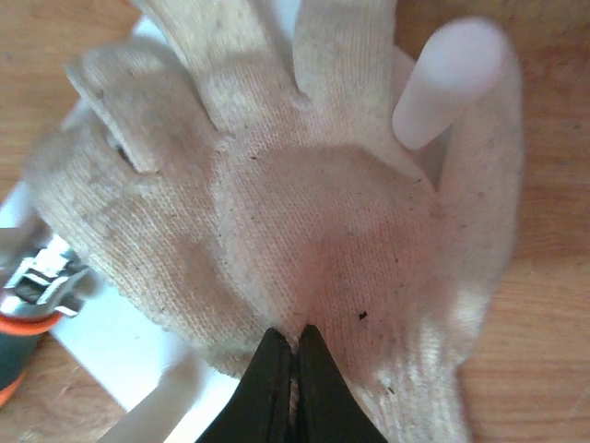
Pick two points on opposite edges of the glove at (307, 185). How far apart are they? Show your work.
Physical span ≈ 14.3 cm
Endpoints: (76, 89), (504, 268)
Apparent span = √((504 - 76)² + (268 - 89)²) = 464 px
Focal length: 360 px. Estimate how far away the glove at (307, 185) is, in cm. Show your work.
Distance = focal length × physical span / apparent span = 360 × 14.3 / 464 = 11.1 cm
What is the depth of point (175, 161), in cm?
10.6
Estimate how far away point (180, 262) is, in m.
0.098
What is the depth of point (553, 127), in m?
0.122
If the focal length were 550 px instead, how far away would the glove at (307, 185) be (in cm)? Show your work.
Distance = focal length × physical span / apparent span = 550 × 14.3 / 464 = 17.0 cm
